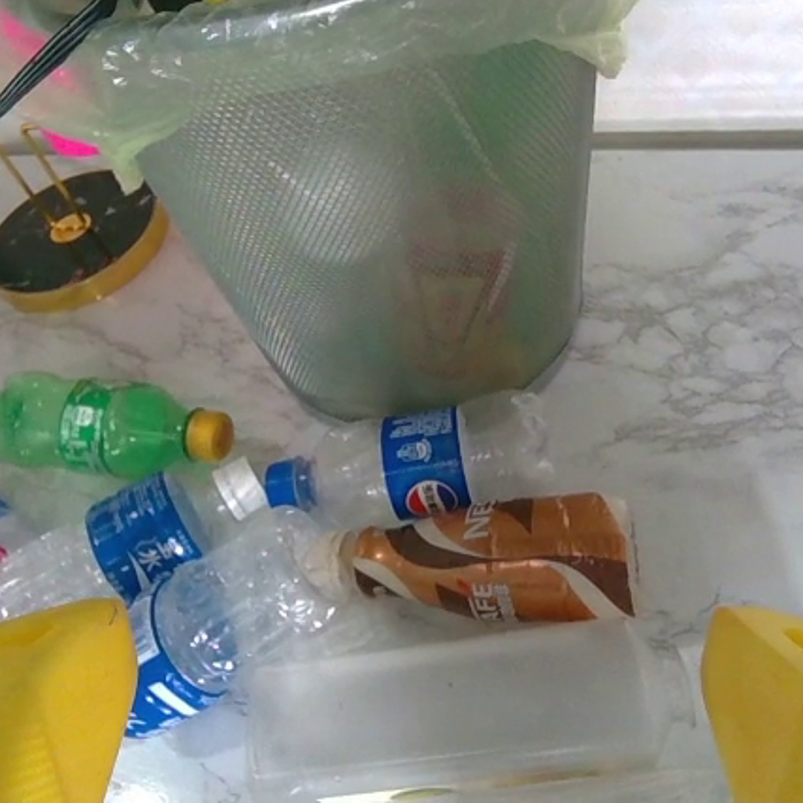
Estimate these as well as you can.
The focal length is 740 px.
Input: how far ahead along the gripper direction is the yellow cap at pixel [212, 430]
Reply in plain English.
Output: Looks like 306mm.
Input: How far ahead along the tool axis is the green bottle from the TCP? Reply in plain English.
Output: Roughly 302mm.
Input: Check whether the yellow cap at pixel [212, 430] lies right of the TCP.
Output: no
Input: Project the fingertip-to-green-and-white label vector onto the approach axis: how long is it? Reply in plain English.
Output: Roughly 312mm ahead of the tips.
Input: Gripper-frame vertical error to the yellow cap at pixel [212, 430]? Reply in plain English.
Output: The gripper should go 149mm down.
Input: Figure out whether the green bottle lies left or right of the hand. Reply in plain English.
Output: Going by the photo, left.
